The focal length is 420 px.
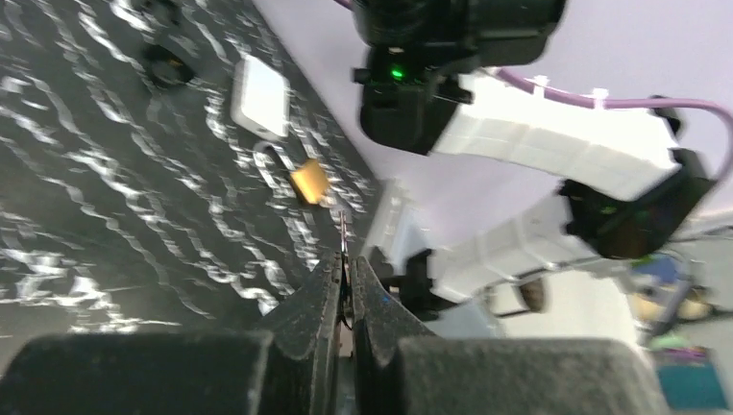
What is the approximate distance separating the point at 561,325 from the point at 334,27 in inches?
96.36

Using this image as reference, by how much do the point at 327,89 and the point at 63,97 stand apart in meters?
0.435

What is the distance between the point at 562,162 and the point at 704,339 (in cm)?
284.5

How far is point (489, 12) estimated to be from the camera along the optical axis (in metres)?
0.236

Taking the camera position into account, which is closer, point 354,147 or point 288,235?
point 288,235

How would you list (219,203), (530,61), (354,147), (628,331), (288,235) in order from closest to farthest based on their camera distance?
(530,61) → (219,203) → (288,235) → (354,147) → (628,331)

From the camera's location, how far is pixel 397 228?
800 mm

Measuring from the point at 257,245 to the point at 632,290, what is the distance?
823mm

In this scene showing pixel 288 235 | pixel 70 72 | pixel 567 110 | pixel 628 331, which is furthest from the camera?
pixel 628 331

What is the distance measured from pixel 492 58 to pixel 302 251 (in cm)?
37.5

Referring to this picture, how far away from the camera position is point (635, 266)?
87.6 cm

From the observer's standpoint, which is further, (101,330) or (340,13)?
(340,13)

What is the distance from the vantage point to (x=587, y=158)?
319 mm

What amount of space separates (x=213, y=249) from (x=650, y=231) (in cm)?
41.8

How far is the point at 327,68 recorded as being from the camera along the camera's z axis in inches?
28.37

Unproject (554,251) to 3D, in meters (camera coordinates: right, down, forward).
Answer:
(0.197, 0.046, 0.440)

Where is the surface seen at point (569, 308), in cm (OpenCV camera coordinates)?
(124.8, 62.6, 258.5)

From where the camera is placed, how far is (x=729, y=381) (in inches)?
87.31

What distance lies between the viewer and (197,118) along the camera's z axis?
0.481 metres

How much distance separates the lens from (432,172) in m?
0.820

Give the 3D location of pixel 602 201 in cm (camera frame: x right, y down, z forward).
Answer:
(21.1, -0.6, 37.7)

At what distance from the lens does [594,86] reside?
64.2 centimetres

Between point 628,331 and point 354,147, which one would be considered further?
point 628,331
